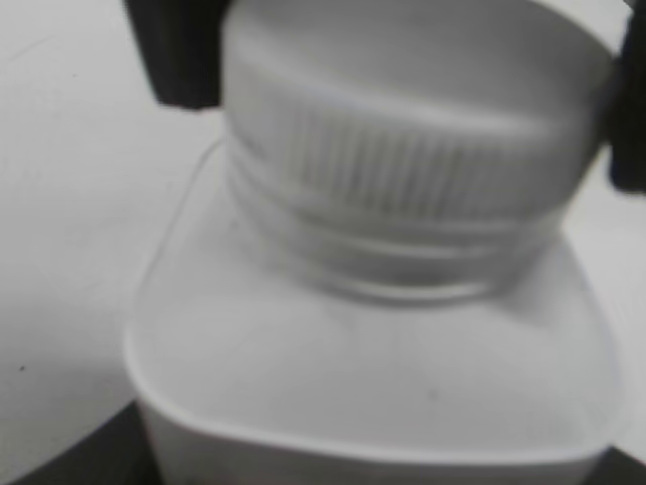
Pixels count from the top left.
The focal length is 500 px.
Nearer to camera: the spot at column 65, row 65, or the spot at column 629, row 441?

The spot at column 629, row 441

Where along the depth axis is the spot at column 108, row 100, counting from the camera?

26.1 cm

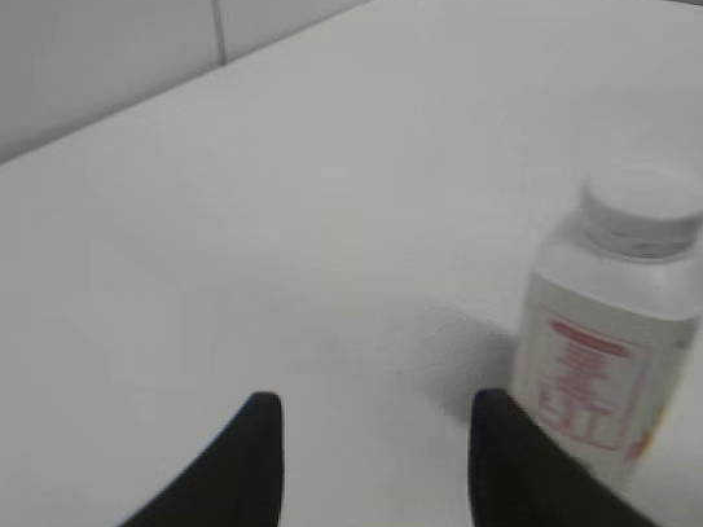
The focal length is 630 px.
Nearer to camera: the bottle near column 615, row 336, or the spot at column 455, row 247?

The bottle near column 615, row 336

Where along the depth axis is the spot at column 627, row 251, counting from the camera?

20.0 cm

